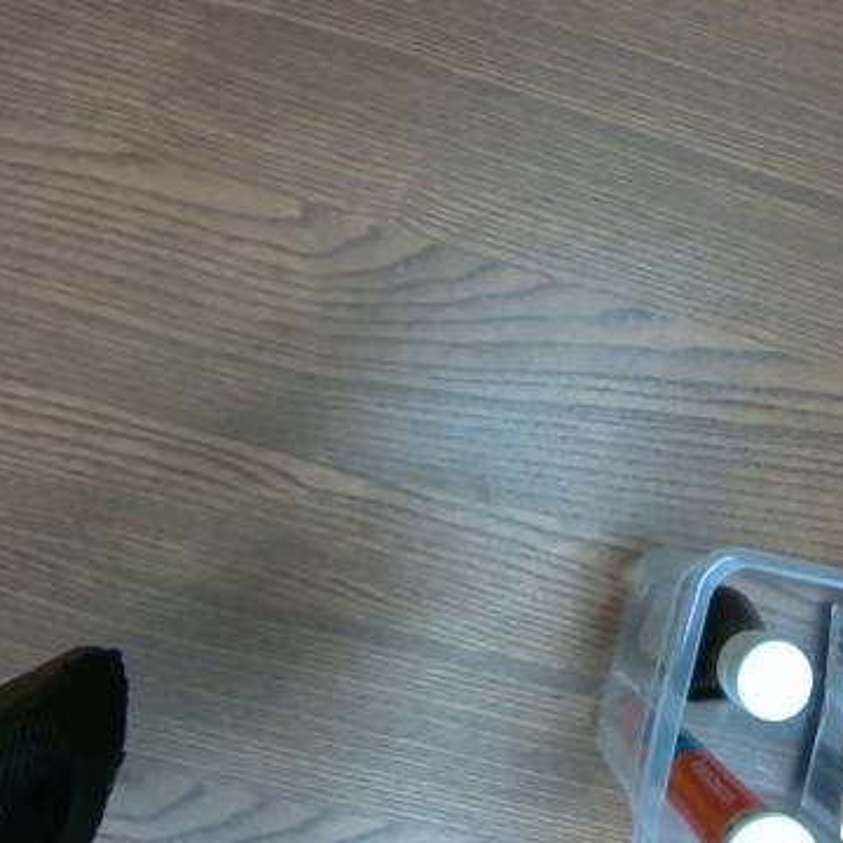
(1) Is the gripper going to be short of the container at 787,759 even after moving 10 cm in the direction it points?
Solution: Yes
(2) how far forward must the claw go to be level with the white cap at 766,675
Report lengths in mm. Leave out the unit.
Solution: 140
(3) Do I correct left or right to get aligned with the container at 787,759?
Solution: right
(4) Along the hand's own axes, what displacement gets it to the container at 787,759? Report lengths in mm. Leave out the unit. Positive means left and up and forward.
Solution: (-162, -267, 214)
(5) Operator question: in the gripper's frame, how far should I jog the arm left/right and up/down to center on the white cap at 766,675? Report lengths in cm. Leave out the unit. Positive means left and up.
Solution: (-10.4, -13.5)
